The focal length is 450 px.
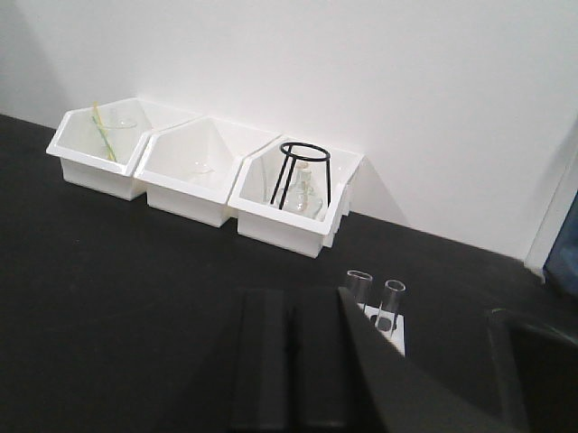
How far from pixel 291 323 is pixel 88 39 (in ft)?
3.126

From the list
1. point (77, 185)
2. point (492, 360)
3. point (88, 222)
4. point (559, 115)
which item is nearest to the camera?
point (492, 360)

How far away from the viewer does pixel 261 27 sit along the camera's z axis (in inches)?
30.72

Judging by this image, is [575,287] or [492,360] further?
[575,287]

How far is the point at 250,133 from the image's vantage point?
2.773 ft

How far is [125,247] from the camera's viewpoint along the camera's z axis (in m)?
0.601

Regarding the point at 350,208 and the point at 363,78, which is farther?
the point at 350,208

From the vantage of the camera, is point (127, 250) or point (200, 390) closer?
point (200, 390)

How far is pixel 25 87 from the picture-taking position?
0.979 metres

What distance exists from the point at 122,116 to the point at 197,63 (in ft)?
0.565

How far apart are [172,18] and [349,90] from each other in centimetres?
35.1

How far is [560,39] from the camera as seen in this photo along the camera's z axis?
0.657m

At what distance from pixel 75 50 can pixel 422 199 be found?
739 mm

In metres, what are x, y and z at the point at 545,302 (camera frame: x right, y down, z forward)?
(0.373, 0.146, 0.654)

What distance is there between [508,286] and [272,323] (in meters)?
0.682

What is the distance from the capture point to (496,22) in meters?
0.674

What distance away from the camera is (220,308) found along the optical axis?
51.8 centimetres

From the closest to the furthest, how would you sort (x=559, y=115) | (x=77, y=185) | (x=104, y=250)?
(x=104, y=250) → (x=559, y=115) → (x=77, y=185)

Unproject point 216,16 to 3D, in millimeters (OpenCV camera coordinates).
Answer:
(-126, -329, 798)

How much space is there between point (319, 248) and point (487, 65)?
1.265 feet

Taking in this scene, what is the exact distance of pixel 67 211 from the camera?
2.197ft

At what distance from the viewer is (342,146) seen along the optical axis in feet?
2.657

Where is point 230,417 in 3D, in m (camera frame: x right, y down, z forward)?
(-0.009, 0.034, 0.071)
